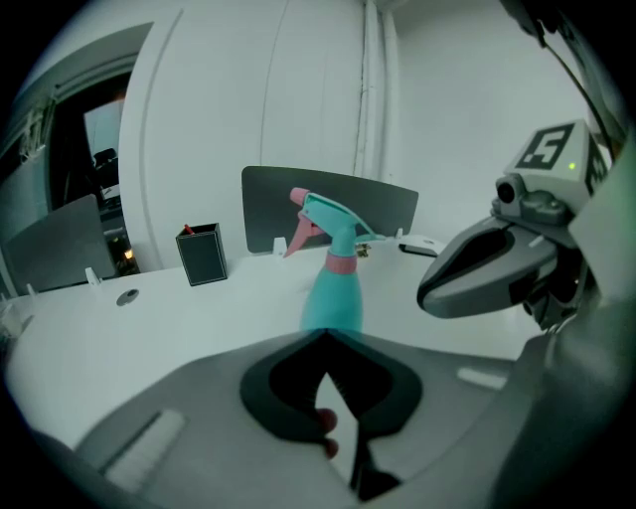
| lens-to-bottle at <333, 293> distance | 133 millimetres |
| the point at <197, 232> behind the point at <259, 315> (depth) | 62 millimetres |
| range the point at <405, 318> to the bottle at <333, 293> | 210 millimetres |
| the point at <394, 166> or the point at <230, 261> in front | the point at <230, 261> |
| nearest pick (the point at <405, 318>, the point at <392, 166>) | the point at <405, 318> |
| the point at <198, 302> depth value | 237 millimetres |
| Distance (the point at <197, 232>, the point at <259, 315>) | 257 millimetres |
